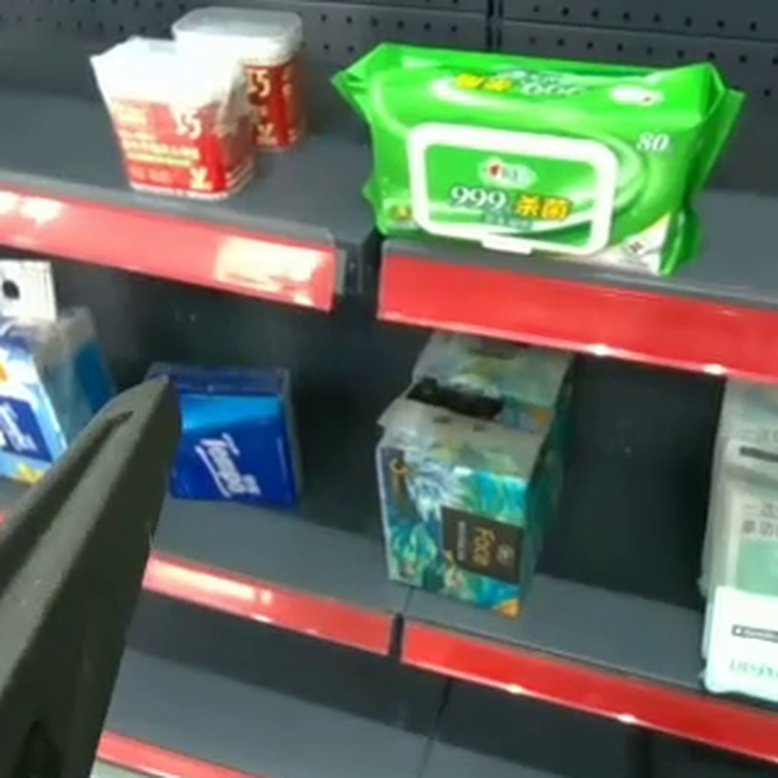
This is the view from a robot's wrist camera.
**Seen from the wrist camera, is moving the teal box at column 23, row 368 toward the green wet-wipe pack a move to the right or to the left? Answer in JSON.**
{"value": "right"}

**To reach the teal box at column 23, row 368, which is stationary, would the green wet-wipe pack move closer to the camera or farther from the camera? Answer in JSON.**
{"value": "farther"}

**Tell me if the green wet-wipe pack is up or down from the teal box at column 23, row 368 in this photo. Answer in JSON.**
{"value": "up"}

**Is the width of the green wet-wipe pack small enough for fingers that open to 5cm? Answer in JSON.**
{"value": false}

